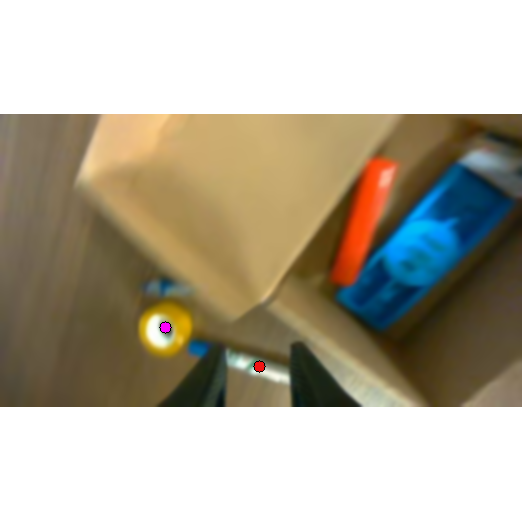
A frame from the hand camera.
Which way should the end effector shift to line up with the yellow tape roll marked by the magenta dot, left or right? Left.
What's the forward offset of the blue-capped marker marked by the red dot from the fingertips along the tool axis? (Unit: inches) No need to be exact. 5 inches.
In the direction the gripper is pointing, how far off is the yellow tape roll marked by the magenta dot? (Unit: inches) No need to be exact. 6 inches.
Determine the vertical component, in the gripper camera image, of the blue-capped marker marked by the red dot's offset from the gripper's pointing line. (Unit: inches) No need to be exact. Down 6 inches.
